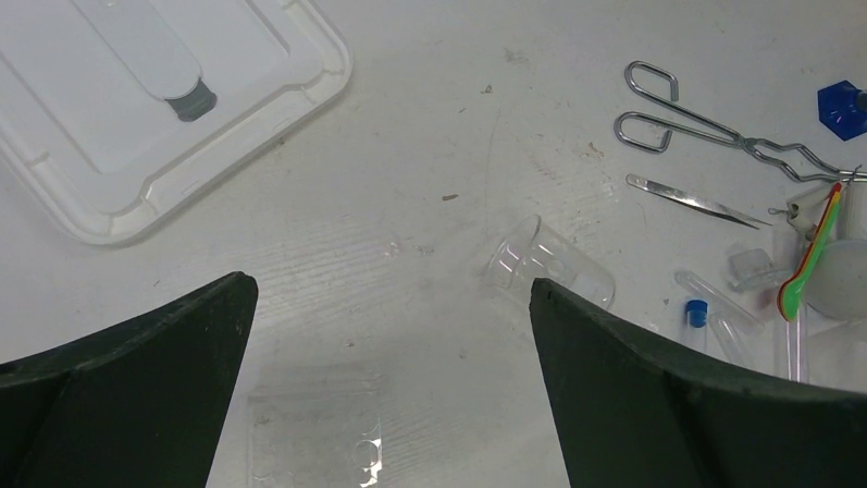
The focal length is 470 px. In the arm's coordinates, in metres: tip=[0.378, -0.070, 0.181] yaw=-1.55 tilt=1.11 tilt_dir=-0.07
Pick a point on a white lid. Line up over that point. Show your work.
White lid: pixel (87, 41)
Spot straight below the gripper: (351, 312)
Error right in the image ≈ -0.182 m
Error up in the image ≈ 0.174 m
Image right, in the arm's axes = (cos(yaw), sin(yaw)) = (cos(-1.55), sin(-1.55)) = (0.021, -1.000)
Image up, in the arm's axes = (-sin(yaw), cos(yaw)) = (1.000, 0.021)
Move = error right × image right + error up × image up = -0.182 × (0.021, -1.000) + 0.174 × (1.000, 0.021) = (0.170, 0.186) m
Goal = tip + move = (0.378, -0.070) + (0.170, 0.186) = (0.548, 0.116) m
Distance to move = √(0.170² + 0.186²) = 0.252 m
Lined up before the move (within 0.02 m)? 0.252 ≥ 0.02, so no
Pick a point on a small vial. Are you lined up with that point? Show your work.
Small vial: pixel (695, 308)
Spot straight below the gripper: (351, 312)
Error right in the image ≈ 0.258 m
Error up in the image ≈ 0.007 m
Image right, in the arm's axes = (cos(yaw), sin(yaw)) = (cos(-1.55), sin(-1.55)) = (0.021, -1.000)
Image up, in the arm's axes = (-sin(yaw), cos(yaw)) = (1.000, 0.021)
Move = error right × image right + error up × image up = 0.258 × (0.021, -1.000) + 0.007 × (1.000, 0.021) = (0.012, -0.258) m
Goal = tip + move = (0.378, -0.070) + (0.012, -0.258) = (0.390, -0.328) m
Distance to move = √(0.012² + (-0.258)²) = 0.258 m
Lined up (within 0.02 m)? 0.258 ≥ 0.02, so no
